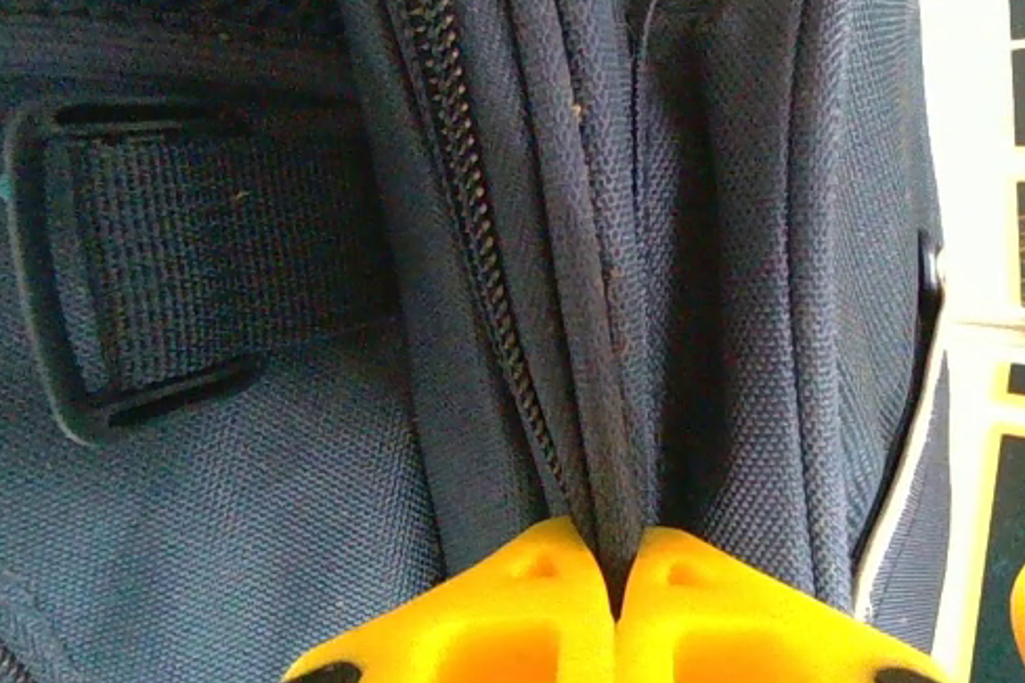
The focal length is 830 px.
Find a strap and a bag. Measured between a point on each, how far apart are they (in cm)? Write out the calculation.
Strap: pixel (223, 244), depth ≈ 10.4 cm
Bag: pixel (437, 166), depth ≈ 9.2 cm
Gap across the image ≈ 3.1 cm
Depth gap = 10.4 - 9.2 = 1.2 cm
Total distance = √(gap across the image² + depth gap²) = √(3.1² + 1.2²) = 3.3 cm
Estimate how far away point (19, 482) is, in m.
0.10
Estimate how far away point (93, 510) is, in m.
0.10
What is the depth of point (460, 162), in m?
0.09
